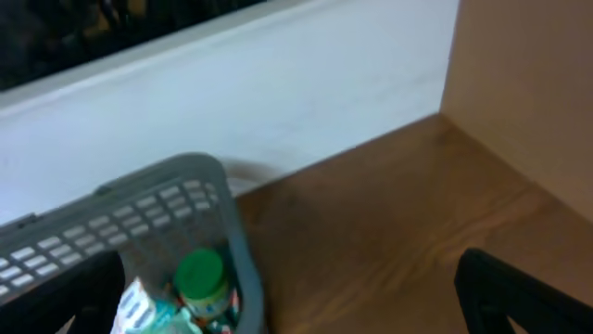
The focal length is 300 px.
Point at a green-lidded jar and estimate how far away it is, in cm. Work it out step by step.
Location: (200, 275)
Edge pixels: (189, 254), (219, 314)
Span in the image = √((219 - 189)² + (314 - 254)²) = 67 px
Real span ≈ 9.8 cm
Depth = focal length · real span / span in the image = 300 · 9.8 / 67 = 43.9 cm
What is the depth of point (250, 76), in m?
0.577
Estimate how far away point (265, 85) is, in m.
0.599
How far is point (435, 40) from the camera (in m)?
0.669
